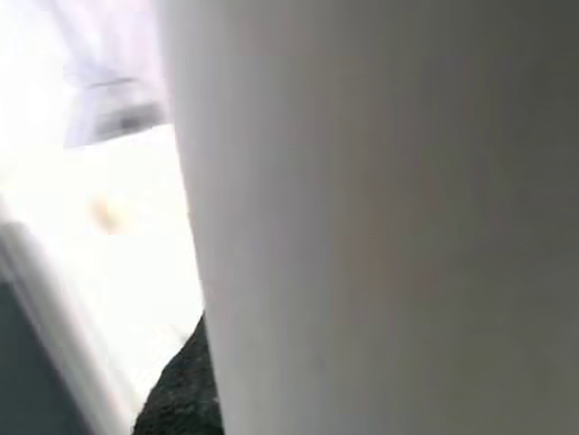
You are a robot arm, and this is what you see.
closer to camera (the spot at pixel (494,248) vs the spot at pixel (72,242))	The spot at pixel (494,248).
closer to camera (the spot at pixel (46,234) vs the spot at pixel (270,409))	The spot at pixel (270,409).
closer to camera (the spot at pixel (31,304) vs the spot at pixel (189,381))	The spot at pixel (189,381).
distance camera to the spot at pixel (211,4)	2.0 inches.
distance between the spot at pixel (46,234) and the spot at pixel (189,381)	12.9 inches.
Distance (the spot at pixel (494,248), the spot at pixel (211,4))	1.3 inches.
